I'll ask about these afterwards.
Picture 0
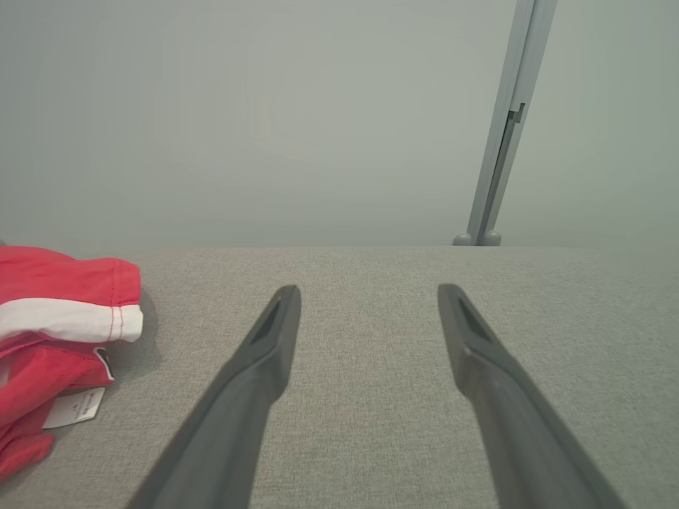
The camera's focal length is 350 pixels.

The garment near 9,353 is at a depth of 207mm.
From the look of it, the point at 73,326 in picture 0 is 222mm from the camera.
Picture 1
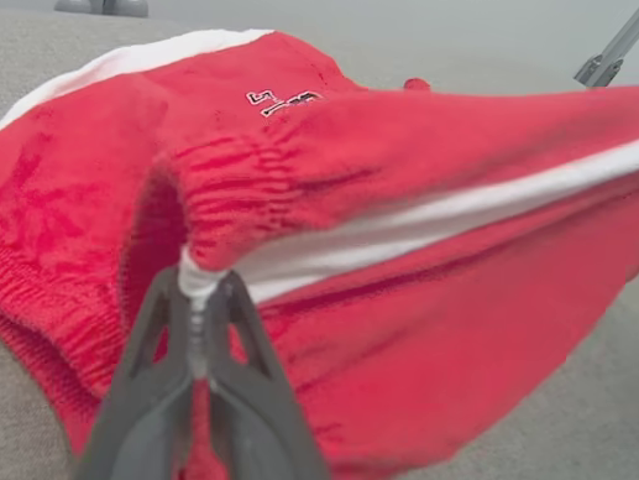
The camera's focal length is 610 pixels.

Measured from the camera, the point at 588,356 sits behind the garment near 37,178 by 95mm.
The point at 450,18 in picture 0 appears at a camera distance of 541mm.
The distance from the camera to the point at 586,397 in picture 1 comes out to 278mm.
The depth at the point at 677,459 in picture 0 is 180mm.
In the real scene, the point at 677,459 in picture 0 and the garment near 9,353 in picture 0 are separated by 404mm, point to point.
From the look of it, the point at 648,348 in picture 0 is 256mm from the camera.
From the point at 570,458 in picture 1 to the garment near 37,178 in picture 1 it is 227mm.
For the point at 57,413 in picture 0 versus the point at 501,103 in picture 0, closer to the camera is the point at 57,413 in picture 0.
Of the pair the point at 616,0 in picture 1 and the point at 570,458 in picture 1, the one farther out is the point at 616,0 in picture 1.
